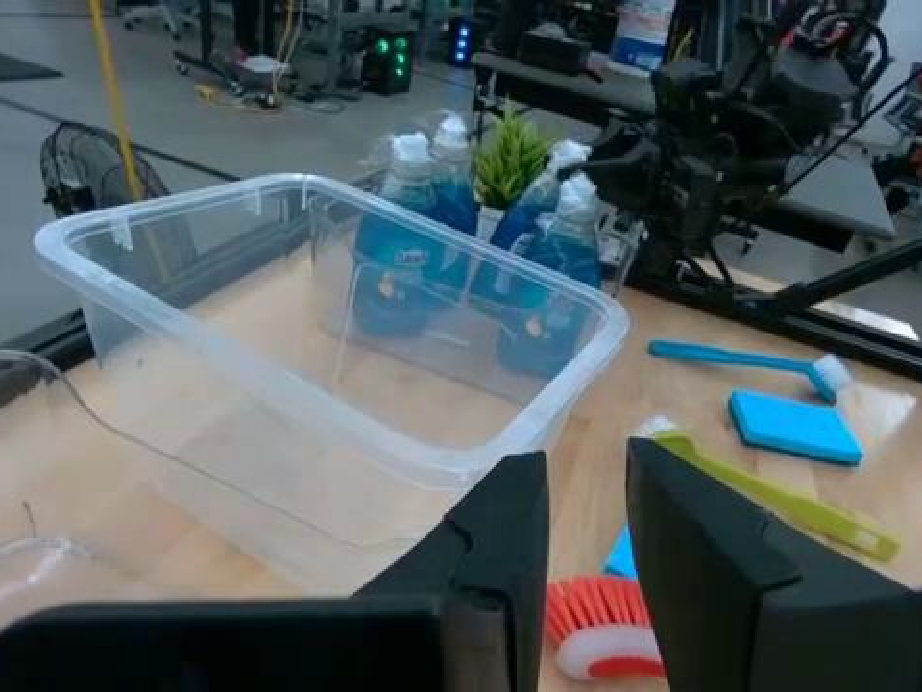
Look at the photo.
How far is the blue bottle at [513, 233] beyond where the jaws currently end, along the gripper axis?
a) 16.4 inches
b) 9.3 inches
a) 16.4 inches

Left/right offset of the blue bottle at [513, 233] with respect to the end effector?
left 0.7 inches

